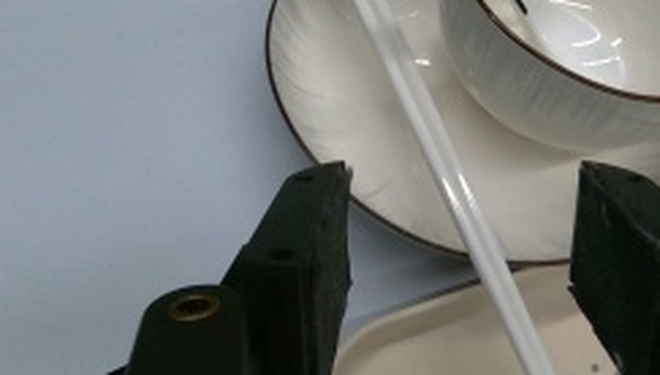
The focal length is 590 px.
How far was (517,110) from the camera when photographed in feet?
0.66

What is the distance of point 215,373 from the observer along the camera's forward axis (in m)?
0.07

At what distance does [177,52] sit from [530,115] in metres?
0.15

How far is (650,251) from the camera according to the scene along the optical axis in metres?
0.08

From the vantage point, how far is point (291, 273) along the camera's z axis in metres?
0.08

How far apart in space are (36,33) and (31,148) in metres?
0.06

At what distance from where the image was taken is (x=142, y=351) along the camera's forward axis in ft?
0.23

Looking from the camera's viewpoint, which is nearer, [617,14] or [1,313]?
[1,313]

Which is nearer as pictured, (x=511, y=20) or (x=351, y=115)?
(x=511, y=20)

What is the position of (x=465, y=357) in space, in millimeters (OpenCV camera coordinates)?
(47, 59, 199)

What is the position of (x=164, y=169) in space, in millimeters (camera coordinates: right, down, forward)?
(-60, -6, 231)

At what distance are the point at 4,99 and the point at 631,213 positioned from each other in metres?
0.23

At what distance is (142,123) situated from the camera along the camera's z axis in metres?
0.24

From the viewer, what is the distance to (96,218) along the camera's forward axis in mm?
218

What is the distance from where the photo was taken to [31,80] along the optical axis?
24.6cm

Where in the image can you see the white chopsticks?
[433,139]

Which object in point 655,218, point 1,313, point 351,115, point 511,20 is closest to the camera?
point 655,218

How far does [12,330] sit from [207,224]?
0.218 feet
